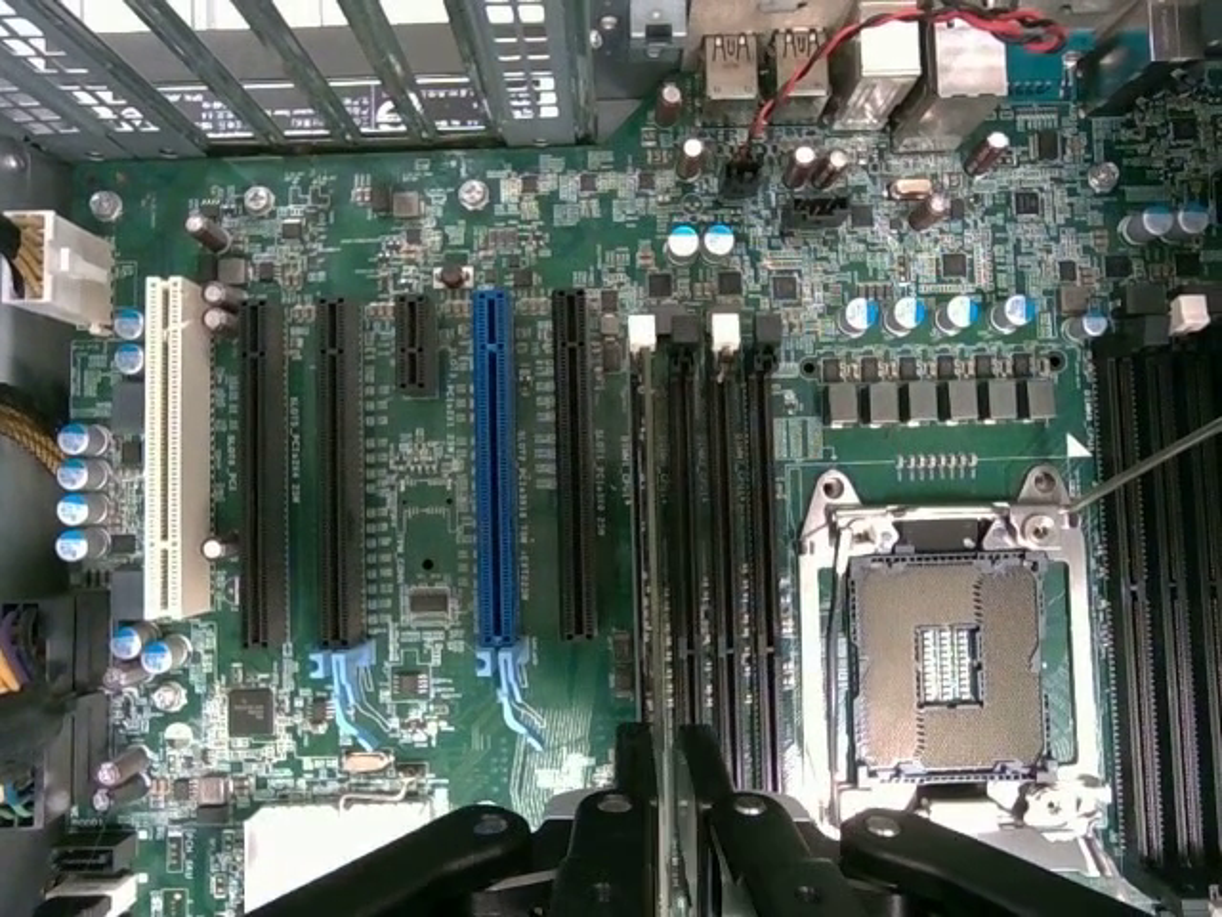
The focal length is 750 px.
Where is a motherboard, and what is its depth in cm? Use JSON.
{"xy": [527, 449], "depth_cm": 20.0}
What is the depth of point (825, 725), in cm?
19.4
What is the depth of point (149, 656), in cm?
19.0
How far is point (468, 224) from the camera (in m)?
0.204
